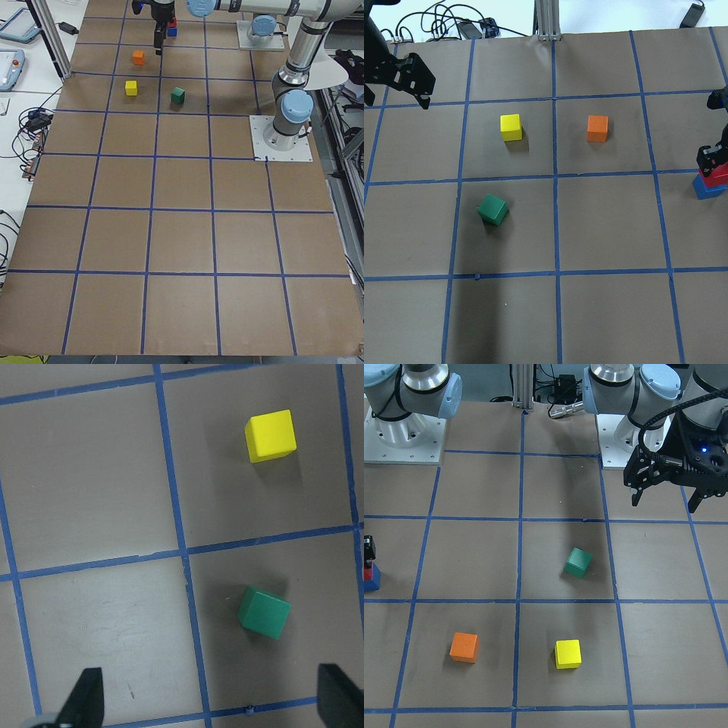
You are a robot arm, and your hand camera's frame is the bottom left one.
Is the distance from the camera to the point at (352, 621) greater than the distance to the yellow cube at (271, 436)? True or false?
true
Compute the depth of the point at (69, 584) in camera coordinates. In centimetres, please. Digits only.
49.3
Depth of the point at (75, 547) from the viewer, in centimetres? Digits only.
48.9
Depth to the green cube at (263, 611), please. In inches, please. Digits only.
17.6
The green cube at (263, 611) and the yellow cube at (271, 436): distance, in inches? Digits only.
8.6
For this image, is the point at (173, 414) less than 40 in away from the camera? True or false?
true
